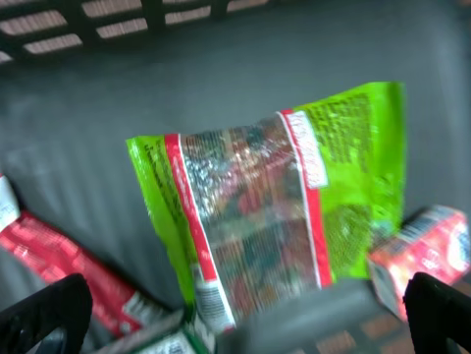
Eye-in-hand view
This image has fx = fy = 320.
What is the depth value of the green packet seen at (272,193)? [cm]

19.5

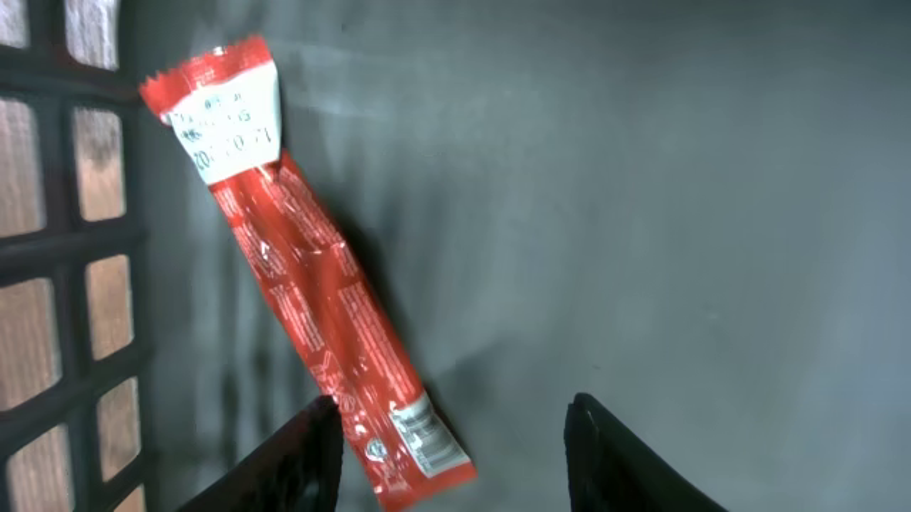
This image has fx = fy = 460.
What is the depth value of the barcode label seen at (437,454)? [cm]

14.7

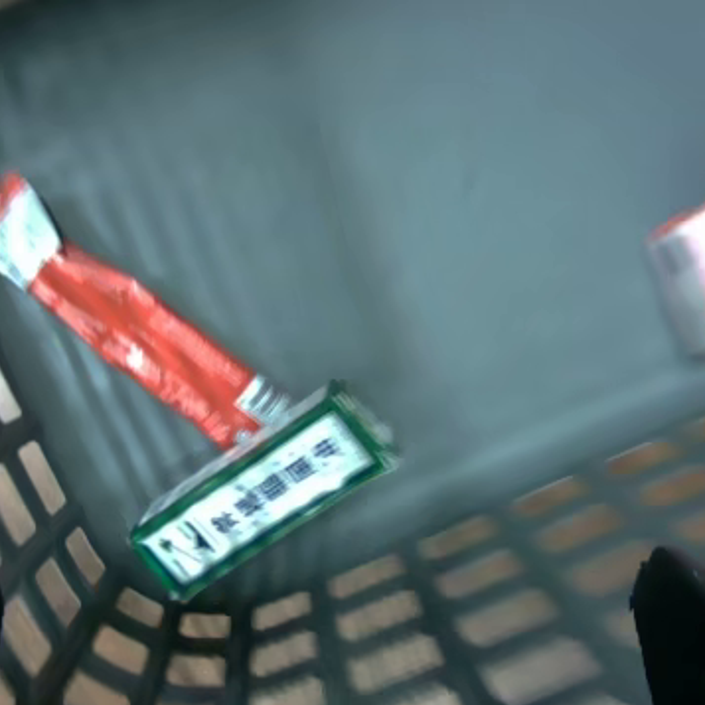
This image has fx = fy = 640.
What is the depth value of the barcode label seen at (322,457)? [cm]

21.8

